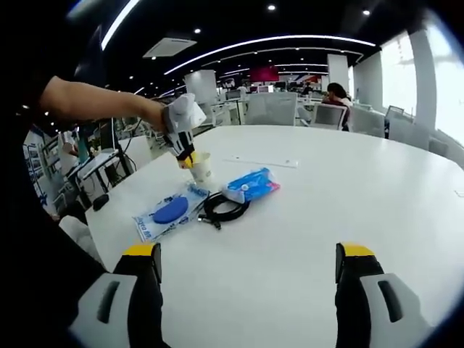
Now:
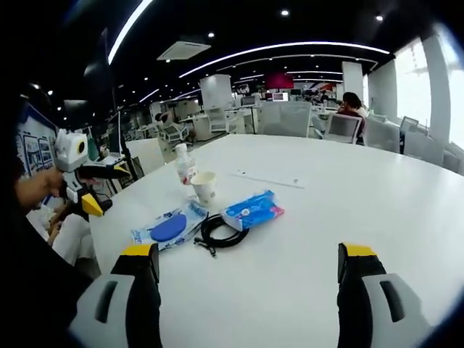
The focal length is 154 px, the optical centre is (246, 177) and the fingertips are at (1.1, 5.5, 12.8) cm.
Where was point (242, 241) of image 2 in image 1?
[244, 214]
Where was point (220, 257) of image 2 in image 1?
[224, 230]
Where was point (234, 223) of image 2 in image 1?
[236, 196]
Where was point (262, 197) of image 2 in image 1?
[259, 174]
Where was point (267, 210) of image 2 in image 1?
[263, 185]
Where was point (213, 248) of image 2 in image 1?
[217, 222]
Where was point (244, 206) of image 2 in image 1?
[243, 181]
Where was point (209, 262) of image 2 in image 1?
[214, 236]
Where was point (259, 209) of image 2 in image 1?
[256, 184]
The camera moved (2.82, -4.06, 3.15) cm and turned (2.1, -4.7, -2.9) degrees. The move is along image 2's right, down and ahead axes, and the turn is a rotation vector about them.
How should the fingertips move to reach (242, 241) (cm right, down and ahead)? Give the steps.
Same point in image 1: (244, 214)
Lens distortion: too large to triangulate
Estimated depth ≈ 31.5 cm
Right of the camera ≈ -0.8 cm
Down from the camera ≈ 14.1 cm
From the fingertips = (right, down, depth) - fingertips = (-0.8, 14.1, 31.5) - (1.1, 5.5, 12.8) = (-1.9, 8.6, 18.7) cm
Between the fingers? no
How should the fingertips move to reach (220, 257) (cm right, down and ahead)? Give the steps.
Same point in image 1: (224, 230)
Lens distortion: too large to triangulate
Estimated depth ≈ 28.3 cm
Right of the camera ≈ -5.2 cm
Down from the camera ≈ 16.4 cm
From the fingertips = (right, down, depth) - fingertips = (-5.2, 16.4, 28.3) - (1.1, 5.5, 12.8) = (-6.3, 10.9, 15.5) cm
Between the fingers? no
